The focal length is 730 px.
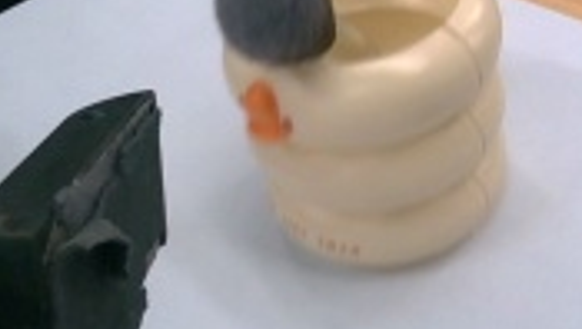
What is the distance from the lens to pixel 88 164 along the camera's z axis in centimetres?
8.1

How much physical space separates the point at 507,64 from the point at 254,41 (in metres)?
0.184

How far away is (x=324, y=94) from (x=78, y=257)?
0.160 meters

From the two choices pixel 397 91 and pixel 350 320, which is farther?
pixel 350 320

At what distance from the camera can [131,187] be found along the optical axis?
0.296 feet

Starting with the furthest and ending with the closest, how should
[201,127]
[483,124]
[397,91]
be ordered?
[201,127] → [483,124] → [397,91]

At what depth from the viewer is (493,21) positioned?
23.9 cm

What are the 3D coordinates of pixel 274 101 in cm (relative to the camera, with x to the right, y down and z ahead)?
(-0.5, -2.1, 23.7)

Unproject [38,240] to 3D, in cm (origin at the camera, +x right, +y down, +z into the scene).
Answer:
(-2.3, 0.7, 6.9)

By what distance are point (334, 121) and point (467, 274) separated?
0.307 ft

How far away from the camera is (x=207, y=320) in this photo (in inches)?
11.68

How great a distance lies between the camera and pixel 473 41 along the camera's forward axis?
23.2 cm

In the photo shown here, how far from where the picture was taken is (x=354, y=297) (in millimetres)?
288

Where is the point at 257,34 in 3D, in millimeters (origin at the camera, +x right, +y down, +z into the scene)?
(-10, -40, 223)

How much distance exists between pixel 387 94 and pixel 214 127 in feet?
0.559

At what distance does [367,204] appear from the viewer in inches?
10.17

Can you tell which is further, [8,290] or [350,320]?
[350,320]

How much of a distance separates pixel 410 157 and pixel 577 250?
8.6 centimetres

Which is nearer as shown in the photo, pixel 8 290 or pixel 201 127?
pixel 8 290

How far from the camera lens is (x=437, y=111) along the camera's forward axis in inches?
9.15

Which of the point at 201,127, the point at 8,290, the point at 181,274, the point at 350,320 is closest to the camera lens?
the point at 8,290

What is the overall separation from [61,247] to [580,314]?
23.0 centimetres

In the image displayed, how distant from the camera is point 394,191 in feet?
0.824
